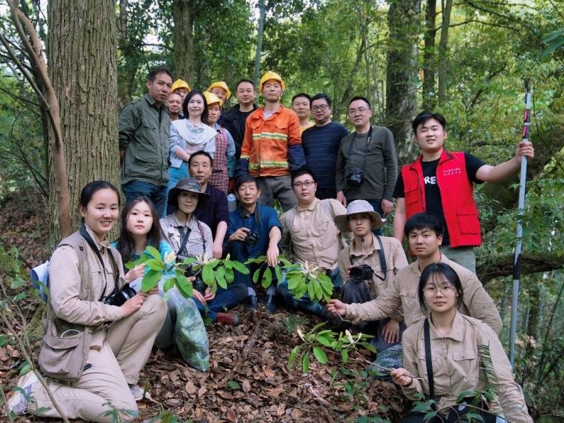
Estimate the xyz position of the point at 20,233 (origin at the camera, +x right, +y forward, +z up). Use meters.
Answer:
(-4.46, 8.19, -0.37)

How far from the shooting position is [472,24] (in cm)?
1268

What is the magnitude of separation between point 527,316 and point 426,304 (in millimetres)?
12229

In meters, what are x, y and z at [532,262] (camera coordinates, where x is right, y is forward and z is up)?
(3.48, 6.66, -0.70)

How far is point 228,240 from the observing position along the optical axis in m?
5.14

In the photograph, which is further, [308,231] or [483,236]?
[483,236]

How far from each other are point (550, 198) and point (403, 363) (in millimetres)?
2699

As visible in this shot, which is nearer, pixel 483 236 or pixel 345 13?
pixel 483 236

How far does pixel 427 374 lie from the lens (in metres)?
3.57

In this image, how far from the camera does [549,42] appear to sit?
96.2 inches

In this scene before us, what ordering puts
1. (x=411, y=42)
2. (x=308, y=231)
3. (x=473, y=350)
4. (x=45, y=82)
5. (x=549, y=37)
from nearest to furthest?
(x=549, y=37)
(x=45, y=82)
(x=473, y=350)
(x=308, y=231)
(x=411, y=42)

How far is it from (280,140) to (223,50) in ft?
18.2

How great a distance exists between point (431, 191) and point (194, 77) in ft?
21.7

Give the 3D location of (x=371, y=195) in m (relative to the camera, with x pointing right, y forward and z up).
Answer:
(1.05, 5.63, 0.19)

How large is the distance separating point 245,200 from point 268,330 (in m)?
1.43

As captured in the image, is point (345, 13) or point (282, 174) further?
point (345, 13)

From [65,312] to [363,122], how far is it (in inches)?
154

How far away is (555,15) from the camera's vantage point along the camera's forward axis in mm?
9074

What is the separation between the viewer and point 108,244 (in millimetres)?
3456

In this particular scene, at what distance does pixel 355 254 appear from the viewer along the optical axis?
4.94m

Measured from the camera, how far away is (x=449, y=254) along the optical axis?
4497mm

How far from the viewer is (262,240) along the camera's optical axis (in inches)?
207

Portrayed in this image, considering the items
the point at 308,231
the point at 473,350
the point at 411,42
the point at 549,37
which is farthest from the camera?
the point at 411,42
